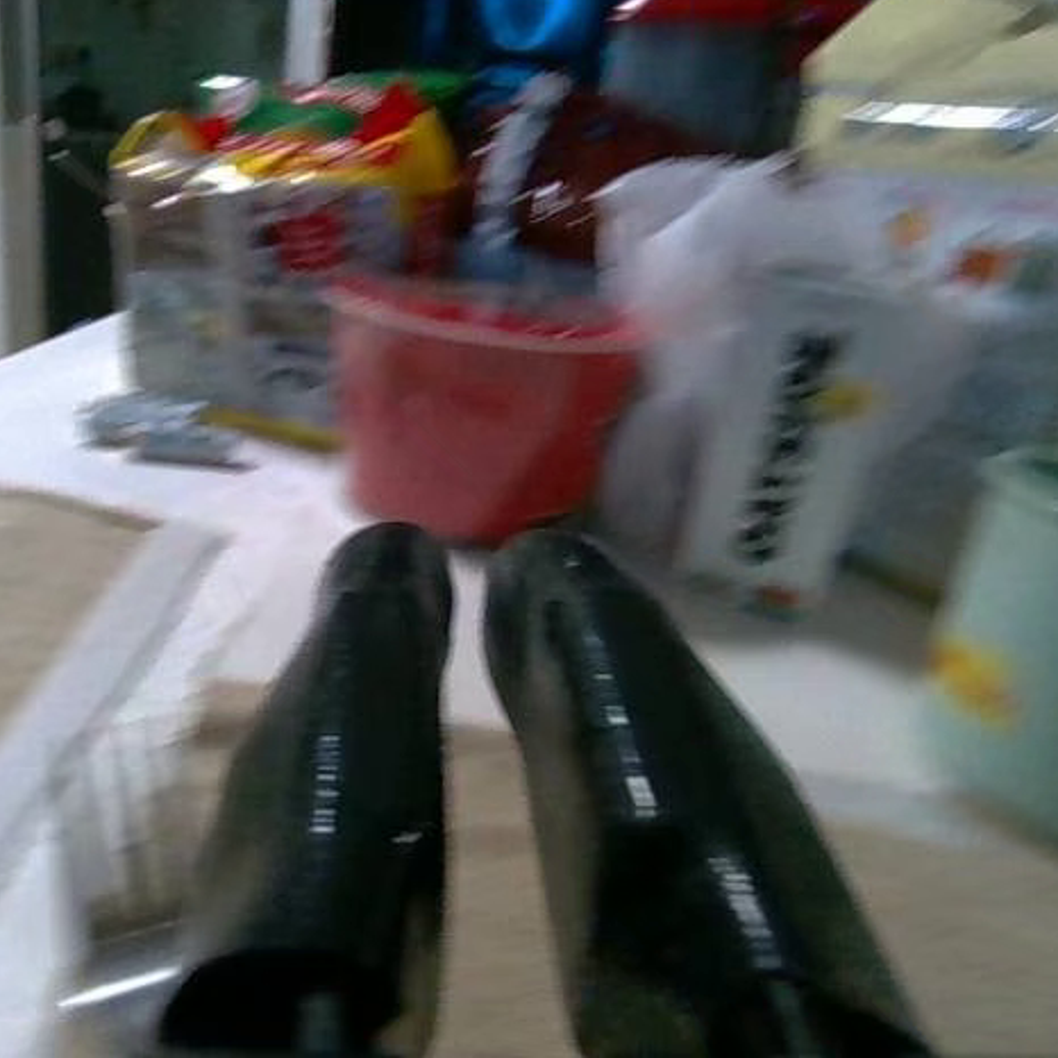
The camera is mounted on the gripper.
What's the real length of the white carton near (x=786, y=450), longest dimension, in inches? Answer: 4.5 inches
Out of the white carton near (x=786, y=450) and the pale green mug, which one is the farther away? Answer: the white carton
Is the white carton near (x=786, y=450)'s width under 4 inches? Answer: yep
